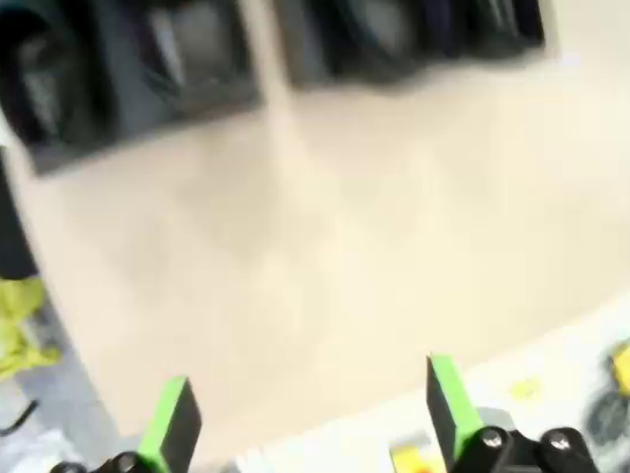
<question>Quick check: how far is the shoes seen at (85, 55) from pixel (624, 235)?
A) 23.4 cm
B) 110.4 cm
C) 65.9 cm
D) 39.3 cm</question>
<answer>C) 65.9 cm</answer>
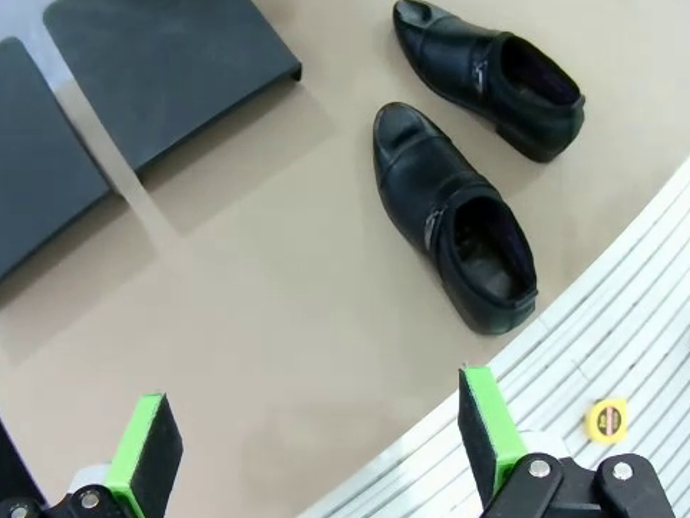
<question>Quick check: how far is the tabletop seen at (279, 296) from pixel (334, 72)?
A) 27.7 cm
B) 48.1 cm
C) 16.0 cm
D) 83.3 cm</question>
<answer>A) 27.7 cm</answer>
